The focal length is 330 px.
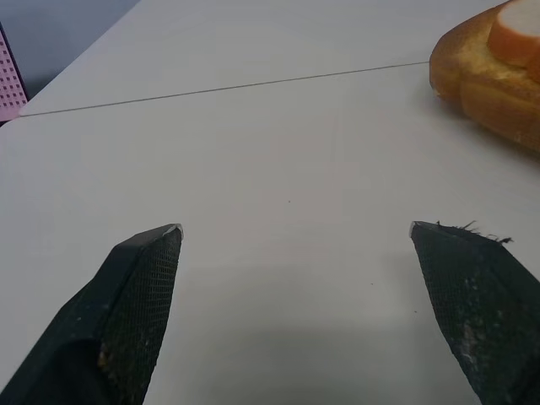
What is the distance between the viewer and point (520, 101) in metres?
0.133

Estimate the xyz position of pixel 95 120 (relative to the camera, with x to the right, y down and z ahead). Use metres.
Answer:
(-0.135, -0.068, 0.257)

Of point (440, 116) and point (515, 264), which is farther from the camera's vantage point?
point (440, 116)

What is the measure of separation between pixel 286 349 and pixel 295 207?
6.4 centimetres

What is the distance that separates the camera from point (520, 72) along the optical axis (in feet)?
0.449

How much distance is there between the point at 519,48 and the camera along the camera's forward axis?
0.142 meters

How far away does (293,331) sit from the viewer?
0.345ft

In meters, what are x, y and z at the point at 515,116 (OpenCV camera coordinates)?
(0.103, -0.038, 0.136)

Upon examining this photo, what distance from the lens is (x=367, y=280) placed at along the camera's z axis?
0.113 metres

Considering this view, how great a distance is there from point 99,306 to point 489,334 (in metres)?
0.076

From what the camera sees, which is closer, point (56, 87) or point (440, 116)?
point (440, 116)

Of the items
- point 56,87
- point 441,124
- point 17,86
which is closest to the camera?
point 441,124

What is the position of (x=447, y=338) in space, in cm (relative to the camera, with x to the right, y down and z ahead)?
(4.4, 3.2, 8.0)

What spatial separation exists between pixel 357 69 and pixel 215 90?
0.337 ft

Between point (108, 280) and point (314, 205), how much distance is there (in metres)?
0.097

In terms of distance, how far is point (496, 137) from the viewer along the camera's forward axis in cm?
15.5

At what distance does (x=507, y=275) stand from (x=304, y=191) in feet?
0.319

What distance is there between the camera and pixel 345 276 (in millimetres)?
117

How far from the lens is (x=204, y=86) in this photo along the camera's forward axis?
25.6 centimetres

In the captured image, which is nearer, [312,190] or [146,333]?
[146,333]

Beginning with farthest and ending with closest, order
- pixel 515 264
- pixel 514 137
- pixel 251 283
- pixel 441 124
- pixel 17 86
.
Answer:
pixel 17 86
pixel 441 124
pixel 514 137
pixel 251 283
pixel 515 264

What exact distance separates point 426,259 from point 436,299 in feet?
0.037

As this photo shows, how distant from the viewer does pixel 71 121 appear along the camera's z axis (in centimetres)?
26.5
